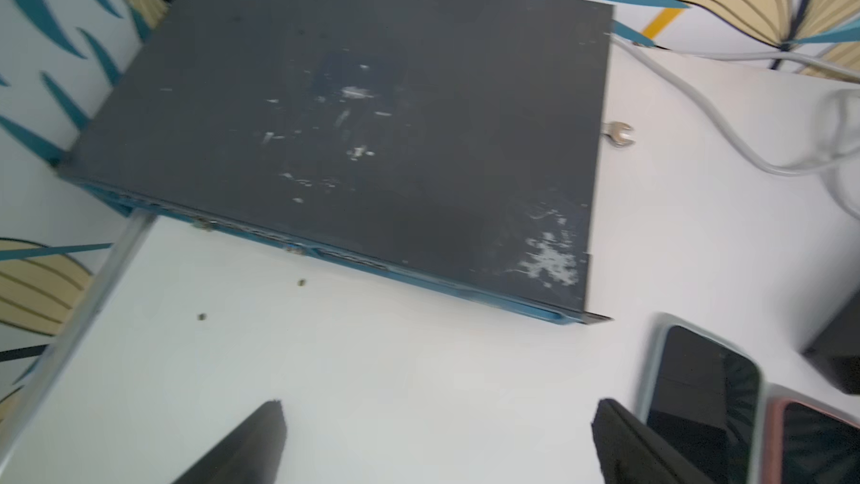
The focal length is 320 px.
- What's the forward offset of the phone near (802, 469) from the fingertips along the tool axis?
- 0.061m or so.
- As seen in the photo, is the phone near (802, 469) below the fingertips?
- Yes.
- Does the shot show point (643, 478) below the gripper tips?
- Yes.
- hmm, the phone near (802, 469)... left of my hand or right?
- Right!
